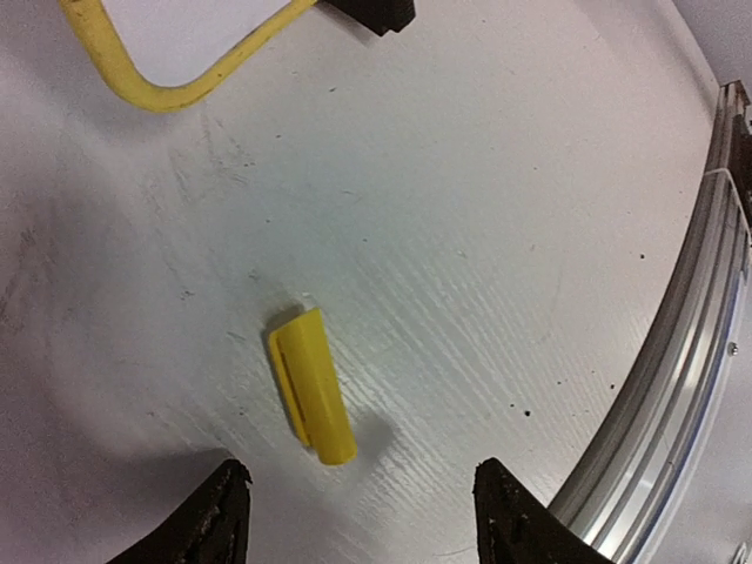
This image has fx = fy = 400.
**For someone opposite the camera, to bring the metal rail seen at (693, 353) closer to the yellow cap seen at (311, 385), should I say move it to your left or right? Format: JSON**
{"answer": "right"}

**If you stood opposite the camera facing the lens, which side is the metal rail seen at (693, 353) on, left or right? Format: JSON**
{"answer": "left"}

